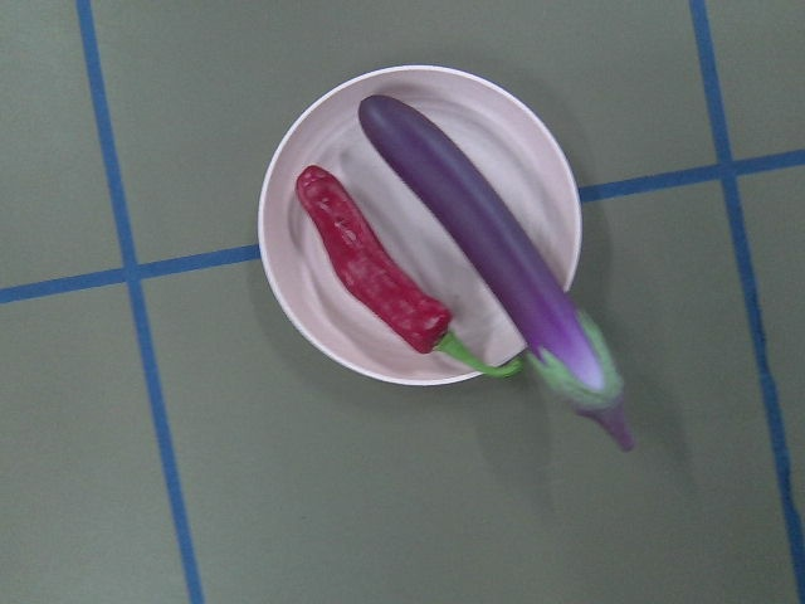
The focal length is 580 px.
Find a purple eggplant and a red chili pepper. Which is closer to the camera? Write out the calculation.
Purple eggplant: pixel (569, 349), depth ≈ 31.8 cm
Red chili pepper: pixel (367, 271), depth ≈ 36.5 cm
Comparison: 31.8 < 36.5
Answer: purple eggplant
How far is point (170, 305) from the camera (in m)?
0.40
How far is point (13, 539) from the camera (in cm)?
41.1
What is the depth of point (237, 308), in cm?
40.0
